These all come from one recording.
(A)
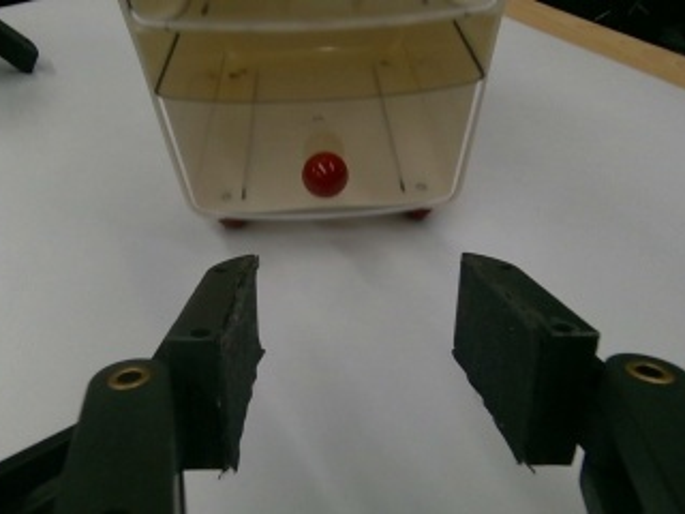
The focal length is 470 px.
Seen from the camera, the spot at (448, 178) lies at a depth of 8.1 inches.
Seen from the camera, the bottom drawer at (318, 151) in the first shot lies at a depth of 7.4 inches.
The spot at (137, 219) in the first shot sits 9.3 inches from the camera.
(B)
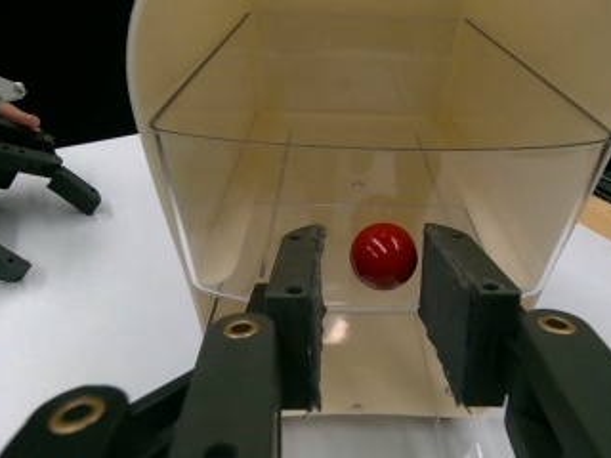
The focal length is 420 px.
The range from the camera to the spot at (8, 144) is 13.1 inches.
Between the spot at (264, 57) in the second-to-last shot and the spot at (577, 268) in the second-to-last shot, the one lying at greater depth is the spot at (577, 268) in the second-to-last shot.
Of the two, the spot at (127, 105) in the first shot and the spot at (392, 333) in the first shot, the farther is the spot at (127, 105) in the first shot.
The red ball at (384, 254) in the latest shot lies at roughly 3.8 inches from the camera.
